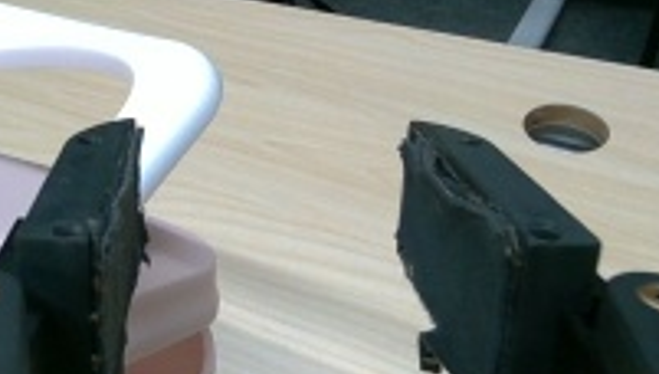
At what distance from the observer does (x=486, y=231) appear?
8.2 centimetres

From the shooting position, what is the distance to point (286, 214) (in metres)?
0.426

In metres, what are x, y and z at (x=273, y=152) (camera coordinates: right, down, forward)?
(-0.037, -0.023, 0.467)

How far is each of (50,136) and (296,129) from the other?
17.5 centimetres

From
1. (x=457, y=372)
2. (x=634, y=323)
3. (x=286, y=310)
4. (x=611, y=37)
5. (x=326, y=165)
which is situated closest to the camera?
(x=634, y=323)

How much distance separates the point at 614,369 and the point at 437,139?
3.9 cm

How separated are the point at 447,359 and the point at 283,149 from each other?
0.381m

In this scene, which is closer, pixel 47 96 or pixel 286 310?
pixel 286 310

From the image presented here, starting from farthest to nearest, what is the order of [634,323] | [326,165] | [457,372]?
1. [326,165]
2. [457,372]
3. [634,323]

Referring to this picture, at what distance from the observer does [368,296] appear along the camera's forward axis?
15.03 inches

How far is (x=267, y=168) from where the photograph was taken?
45.5 cm

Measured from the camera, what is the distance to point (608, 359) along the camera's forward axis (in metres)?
0.072

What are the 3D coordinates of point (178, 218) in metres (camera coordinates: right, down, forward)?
(-0.091, 0.019, 0.423)

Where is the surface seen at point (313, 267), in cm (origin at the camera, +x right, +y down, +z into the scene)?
(-1.0, 4.3, 39.6)

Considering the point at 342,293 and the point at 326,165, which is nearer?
the point at 342,293

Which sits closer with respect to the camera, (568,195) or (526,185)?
(526,185)

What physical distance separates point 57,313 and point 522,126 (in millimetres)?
441

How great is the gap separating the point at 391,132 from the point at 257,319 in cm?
16.8

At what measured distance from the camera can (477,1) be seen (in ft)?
5.999

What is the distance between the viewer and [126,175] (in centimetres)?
8.6

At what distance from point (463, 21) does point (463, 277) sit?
1.750m

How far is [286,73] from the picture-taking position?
0.533m

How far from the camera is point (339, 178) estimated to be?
1.467 ft
